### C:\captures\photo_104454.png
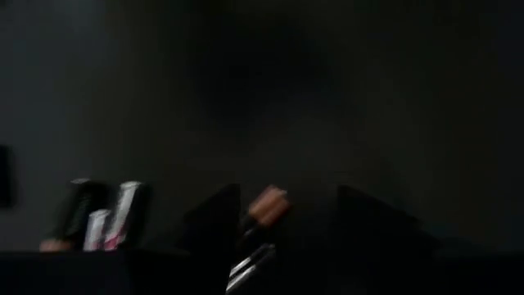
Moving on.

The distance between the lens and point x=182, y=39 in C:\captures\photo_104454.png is 17.4 cm.
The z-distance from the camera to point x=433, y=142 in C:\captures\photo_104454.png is 13.2 cm.
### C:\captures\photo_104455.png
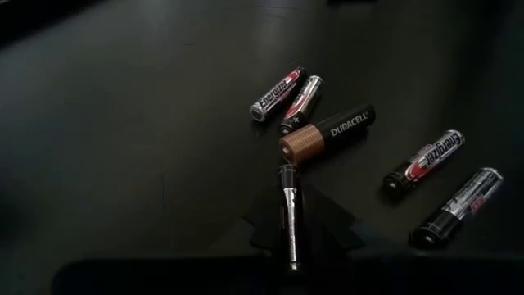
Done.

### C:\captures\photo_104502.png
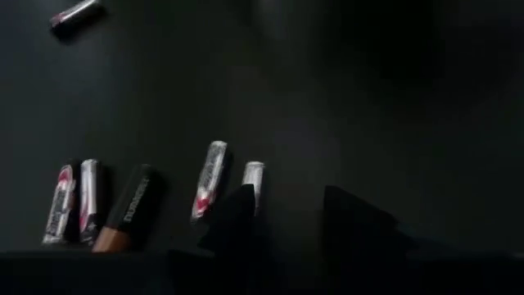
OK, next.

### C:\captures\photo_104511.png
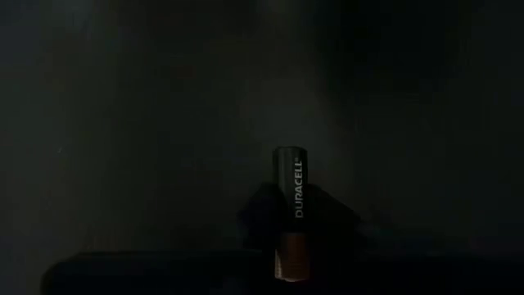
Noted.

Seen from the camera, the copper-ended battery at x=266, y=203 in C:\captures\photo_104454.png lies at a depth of 12.9 cm.
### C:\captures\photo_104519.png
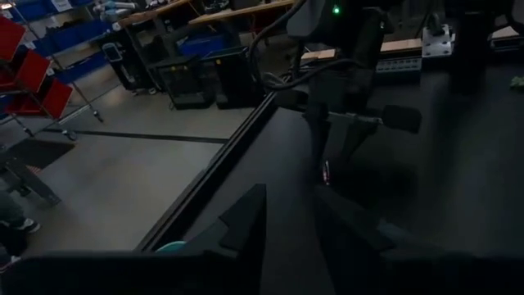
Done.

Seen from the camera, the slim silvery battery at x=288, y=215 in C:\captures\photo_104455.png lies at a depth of 8.2 cm.
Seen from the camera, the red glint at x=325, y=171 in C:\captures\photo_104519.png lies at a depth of 37.7 cm.
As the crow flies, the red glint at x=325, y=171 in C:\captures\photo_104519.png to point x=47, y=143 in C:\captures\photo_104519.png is 414.4 cm.
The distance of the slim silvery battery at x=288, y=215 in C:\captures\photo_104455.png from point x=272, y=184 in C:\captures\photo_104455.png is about 1.2 cm.
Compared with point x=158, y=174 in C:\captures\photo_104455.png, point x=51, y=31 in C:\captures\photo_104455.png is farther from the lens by 8.1 cm.
